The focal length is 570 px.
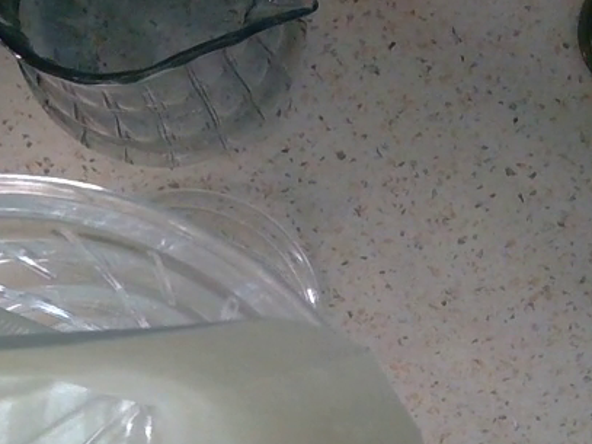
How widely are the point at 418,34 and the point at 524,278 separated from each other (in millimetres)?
112

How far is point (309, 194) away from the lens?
24.2 centimetres

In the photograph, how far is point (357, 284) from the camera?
0.803 feet

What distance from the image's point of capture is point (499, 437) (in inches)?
9.91

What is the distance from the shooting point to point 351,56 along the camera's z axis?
24.0 centimetres

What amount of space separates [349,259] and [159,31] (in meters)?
0.12

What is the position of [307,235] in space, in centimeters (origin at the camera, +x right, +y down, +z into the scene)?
(0.5, 0.6, 24.2)

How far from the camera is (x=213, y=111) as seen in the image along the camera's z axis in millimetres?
238

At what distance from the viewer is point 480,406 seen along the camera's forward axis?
0.822 ft

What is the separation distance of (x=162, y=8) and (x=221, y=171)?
0.07 meters

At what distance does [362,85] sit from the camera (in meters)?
0.24

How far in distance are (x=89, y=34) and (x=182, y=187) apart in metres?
0.07

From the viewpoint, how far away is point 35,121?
0.768 ft

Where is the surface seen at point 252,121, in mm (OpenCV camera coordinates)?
(-18, -41, 239)

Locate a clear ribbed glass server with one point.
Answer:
(138,32)
